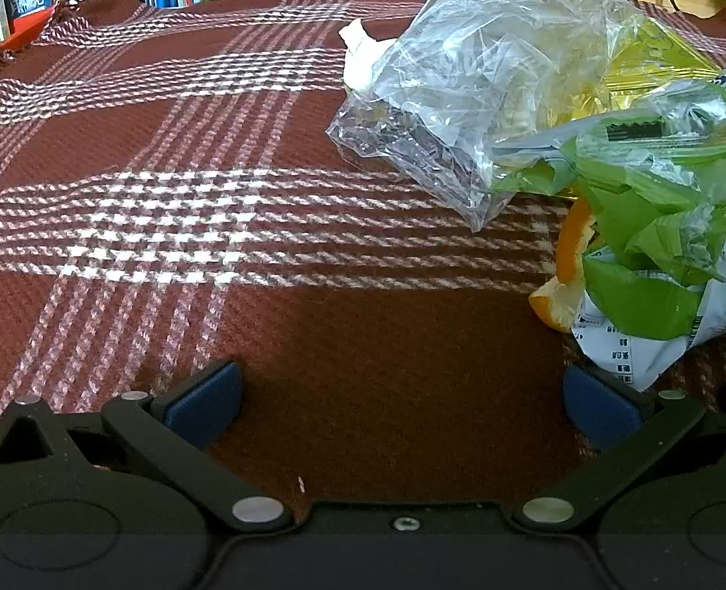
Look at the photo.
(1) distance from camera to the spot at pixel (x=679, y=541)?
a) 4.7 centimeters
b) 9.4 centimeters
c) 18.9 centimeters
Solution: a
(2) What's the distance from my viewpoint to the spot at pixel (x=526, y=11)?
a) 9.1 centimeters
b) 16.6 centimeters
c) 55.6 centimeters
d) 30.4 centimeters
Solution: b
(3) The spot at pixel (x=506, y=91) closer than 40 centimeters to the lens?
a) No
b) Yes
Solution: b
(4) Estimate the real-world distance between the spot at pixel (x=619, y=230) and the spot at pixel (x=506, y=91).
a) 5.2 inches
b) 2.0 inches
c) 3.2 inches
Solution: c
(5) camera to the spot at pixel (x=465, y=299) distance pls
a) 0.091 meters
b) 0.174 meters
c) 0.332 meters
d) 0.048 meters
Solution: b
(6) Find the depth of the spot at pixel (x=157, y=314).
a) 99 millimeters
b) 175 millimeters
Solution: b
